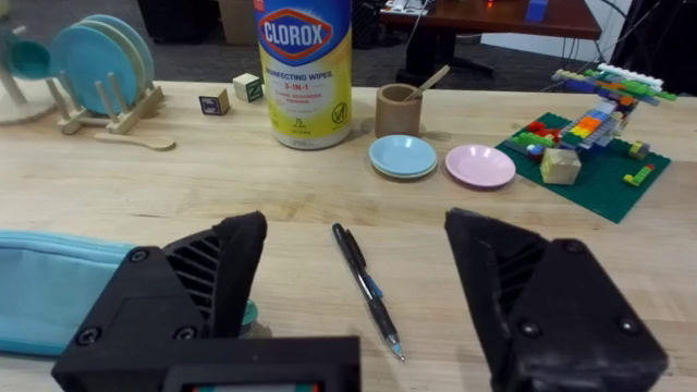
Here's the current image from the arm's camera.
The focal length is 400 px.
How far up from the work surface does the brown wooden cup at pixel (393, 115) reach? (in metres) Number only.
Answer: 0.057
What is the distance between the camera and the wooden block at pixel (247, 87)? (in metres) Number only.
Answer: 0.589
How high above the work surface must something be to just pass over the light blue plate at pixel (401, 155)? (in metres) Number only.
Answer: 0.016
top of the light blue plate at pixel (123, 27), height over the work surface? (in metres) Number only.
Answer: 0.121
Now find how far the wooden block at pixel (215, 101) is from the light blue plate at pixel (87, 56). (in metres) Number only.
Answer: 0.163
